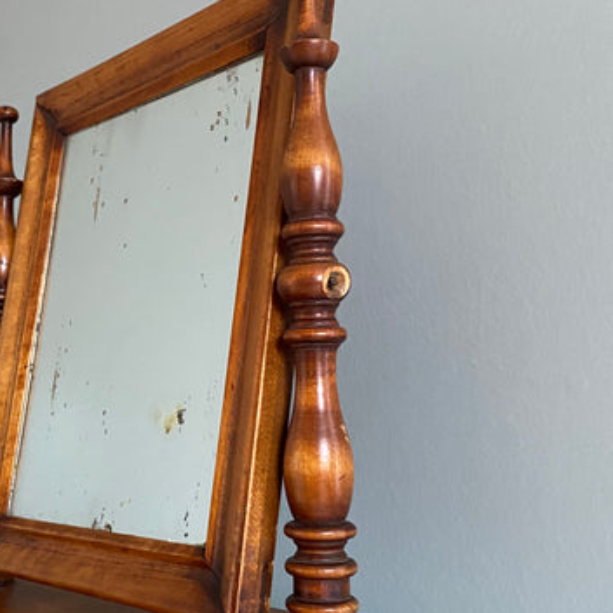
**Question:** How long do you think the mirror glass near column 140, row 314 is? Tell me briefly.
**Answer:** Best guess, 0.286 m.

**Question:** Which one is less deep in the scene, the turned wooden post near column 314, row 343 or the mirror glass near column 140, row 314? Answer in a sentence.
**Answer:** The turned wooden post is in front.

